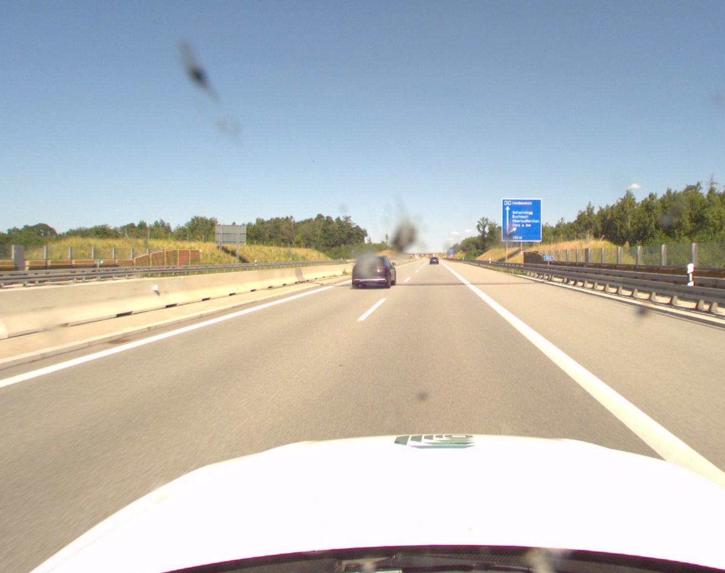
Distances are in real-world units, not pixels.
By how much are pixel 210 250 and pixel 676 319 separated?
55.1m

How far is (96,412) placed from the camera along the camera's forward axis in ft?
17.4

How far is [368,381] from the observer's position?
6.08 meters

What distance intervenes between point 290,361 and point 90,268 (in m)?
30.9

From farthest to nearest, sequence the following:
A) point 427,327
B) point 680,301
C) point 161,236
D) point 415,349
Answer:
point 161,236 → point 680,301 → point 427,327 → point 415,349

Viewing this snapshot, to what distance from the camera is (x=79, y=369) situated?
7.47 m

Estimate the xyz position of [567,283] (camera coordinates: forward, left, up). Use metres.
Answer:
(22.44, -10.07, 0.14)

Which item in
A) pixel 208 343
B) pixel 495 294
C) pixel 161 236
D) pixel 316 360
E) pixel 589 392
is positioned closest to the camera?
pixel 589 392

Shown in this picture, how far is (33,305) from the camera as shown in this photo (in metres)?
9.93

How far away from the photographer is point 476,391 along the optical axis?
17.6 feet

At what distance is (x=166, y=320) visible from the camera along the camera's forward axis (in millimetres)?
12250

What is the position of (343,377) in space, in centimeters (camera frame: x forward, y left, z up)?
(627, 20, -112)

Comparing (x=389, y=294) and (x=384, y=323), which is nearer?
(x=384, y=323)

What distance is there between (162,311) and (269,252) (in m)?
67.4

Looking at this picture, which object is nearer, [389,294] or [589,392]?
[589,392]

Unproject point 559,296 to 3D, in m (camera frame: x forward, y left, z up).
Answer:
(16.32, -7.03, -0.37)

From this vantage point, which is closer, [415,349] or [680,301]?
[415,349]

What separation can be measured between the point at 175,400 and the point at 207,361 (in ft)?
7.01

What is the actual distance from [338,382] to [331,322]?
5.36 m

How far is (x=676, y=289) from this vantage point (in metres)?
11.9

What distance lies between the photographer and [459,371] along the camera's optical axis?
20.9 ft

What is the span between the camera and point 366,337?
30.3 feet

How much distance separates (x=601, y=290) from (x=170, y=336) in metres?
15.1
